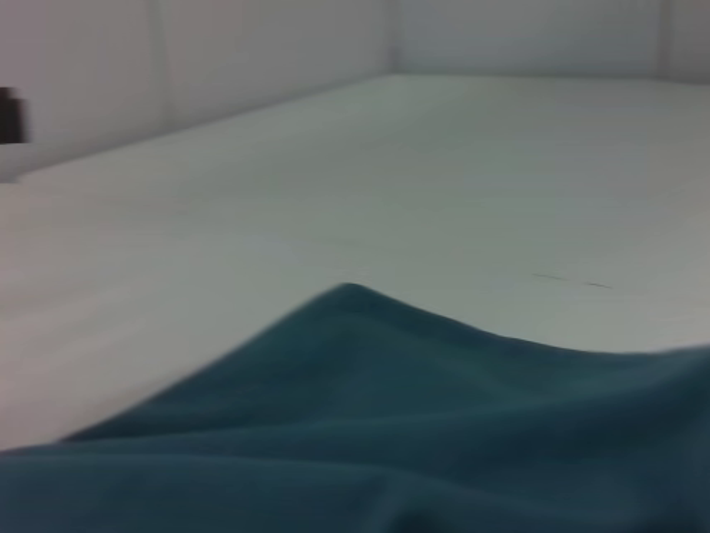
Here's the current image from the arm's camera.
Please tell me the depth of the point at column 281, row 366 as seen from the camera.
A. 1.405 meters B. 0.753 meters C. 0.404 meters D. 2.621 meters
C

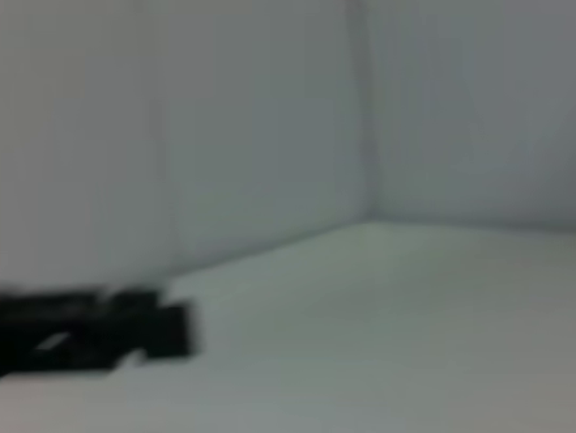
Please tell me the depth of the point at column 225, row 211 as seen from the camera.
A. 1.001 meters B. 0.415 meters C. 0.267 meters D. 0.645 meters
A

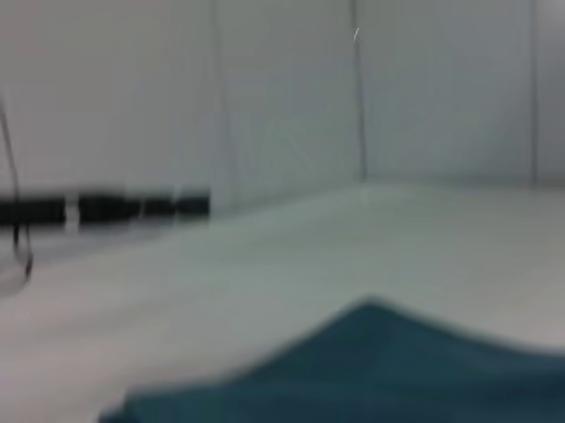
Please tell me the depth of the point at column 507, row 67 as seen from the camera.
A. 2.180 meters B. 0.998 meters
B

